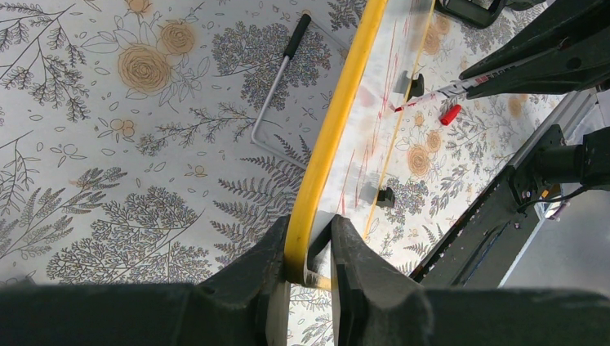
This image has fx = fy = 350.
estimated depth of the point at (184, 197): 30.2 cm
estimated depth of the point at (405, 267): 42.5 cm
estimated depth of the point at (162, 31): 30.4 cm
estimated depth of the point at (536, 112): 61.4 cm
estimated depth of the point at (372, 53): 12.4 cm
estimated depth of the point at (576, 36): 22.0 cm
